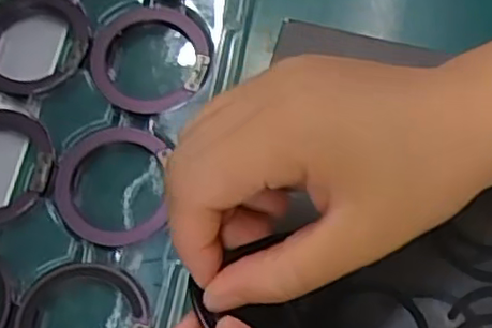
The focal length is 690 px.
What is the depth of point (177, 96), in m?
0.342
